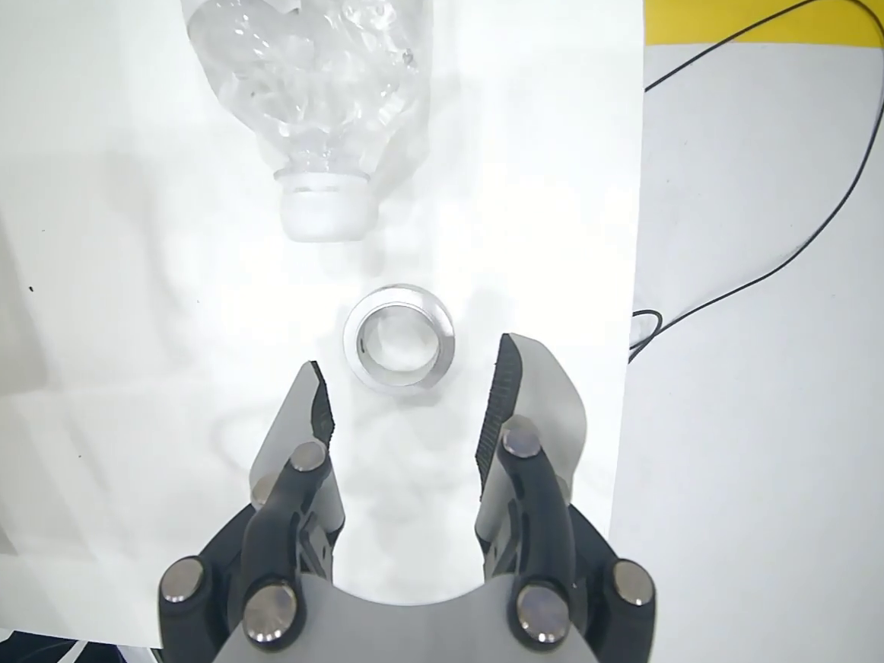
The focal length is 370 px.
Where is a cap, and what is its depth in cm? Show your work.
Pixel: (323, 209)
Endpoints: (328, 173), (328, 242)
Span in the image = 242 - 173 = 69 px
Actual span ~ 2.1 cm
Depth = focal length * actual span / span in the image = 370 * 2.1 / 69 = 11.3 cm
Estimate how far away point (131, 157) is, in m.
0.155
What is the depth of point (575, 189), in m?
0.149
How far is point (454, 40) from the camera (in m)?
0.137
